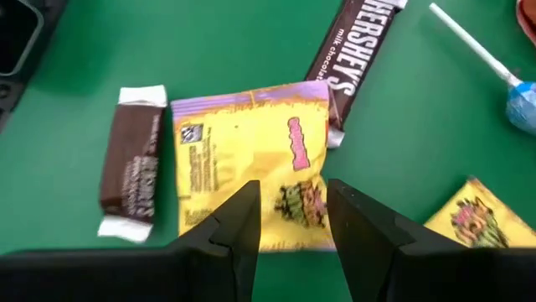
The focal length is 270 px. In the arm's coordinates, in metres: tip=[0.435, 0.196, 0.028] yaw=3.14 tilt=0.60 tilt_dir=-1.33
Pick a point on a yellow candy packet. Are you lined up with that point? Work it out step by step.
Yellow candy packet: at (250, 159)
Going straight down, the gripper lands at: (294, 197)
Offset right in the picture ≈ -0.019 m
Offset up in the picture ≈ 0.017 m
Picture right, in the arm's axes = (cos(yaw), sin(yaw)) = (cos(3.14), sin(3.14)) = (-1.000, 0.002)
Picture up, in the arm's axes = (-sin(yaw), cos(yaw)) = (-0.002, -1.000)
Move = offset right × picture right + offset up × picture up = -0.019 × (-1.000, 0.002) + 0.017 × (-0.002, -1.000) = (0.019, -0.017) m
Goal = tip + move = (0.435, 0.196) + (0.019, -0.017) = (0.454, 0.179) m
Distance to move = √(0.019² + (-0.017)²) = 0.025 m
Lined up (within 0.02 m)? 0.025 ≥ 0.02, so no
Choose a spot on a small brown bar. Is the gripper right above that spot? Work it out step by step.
Small brown bar: at (134, 164)
Going straight down, the gripper lands at: (294, 197)
Offset right in the picture ≈ -0.078 m
Offset up in the picture ≈ 0.017 m
Picture right, in the arm's axes = (cos(yaw), sin(yaw)) = (cos(3.14), sin(3.14)) = (-1.000, 0.002)
Picture up, in the arm's axes = (-sin(yaw), cos(yaw)) = (-0.002, -1.000)
Move = offset right × picture right + offset up × picture up = -0.078 × (-1.000, 0.002) + 0.017 × (-0.002, -1.000) = (0.078, -0.017) m
Goal = tip + move = (0.435, 0.196) + (0.078, -0.017) = (0.513, 0.179) m
Distance to move = √(0.078² + (-0.017)²) = 0.080 m
Lined up (within 0.02 m)? 0.080 ≥ 0.02, so no
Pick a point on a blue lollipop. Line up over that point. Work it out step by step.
Blue lollipop: at (518, 106)
Going straight down, the gripper lands at: (294, 197)
Offset right in the picture ≈ 0.095 m
Offset up in the picture ≈ 0.038 m
Picture right, in the arm's axes = (cos(yaw), sin(yaw)) = (cos(3.14), sin(3.14)) = (-1.000, 0.002)
Picture up, in the arm's axes = (-sin(yaw), cos(yaw)) = (-0.002, -1.000)
Move = offset right × picture right + offset up × picture up = 0.095 × (-1.000, 0.002) + 0.038 × (-0.002, -1.000) = (-0.095, -0.038) m
Goal = tip + move = (0.435, 0.196) + (-0.095, -0.038) = (0.340, 0.158) m
Distance to move = √((-0.095)² + (-0.038)²) = 0.102 m
Lined up to begin with (within 0.02 m)? 0.102 ≥ 0.02, so no
